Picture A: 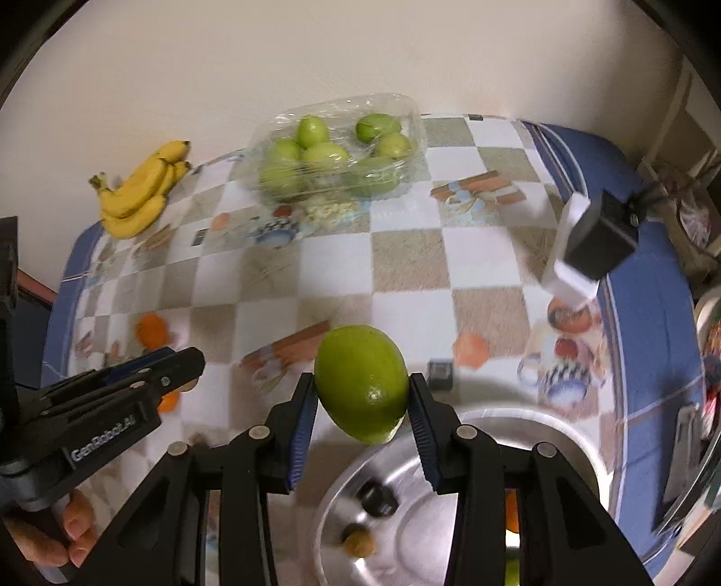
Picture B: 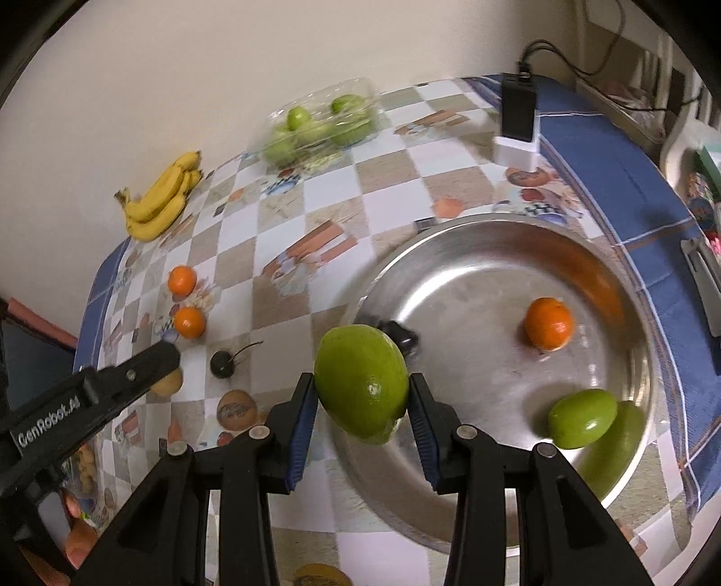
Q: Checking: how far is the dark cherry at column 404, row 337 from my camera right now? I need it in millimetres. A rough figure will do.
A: About 185 mm from the camera.
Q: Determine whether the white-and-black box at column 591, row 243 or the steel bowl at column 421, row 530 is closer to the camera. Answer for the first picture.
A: I'd say the white-and-black box.
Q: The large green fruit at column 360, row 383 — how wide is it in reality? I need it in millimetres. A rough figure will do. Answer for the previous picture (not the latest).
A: Just about 37 mm.
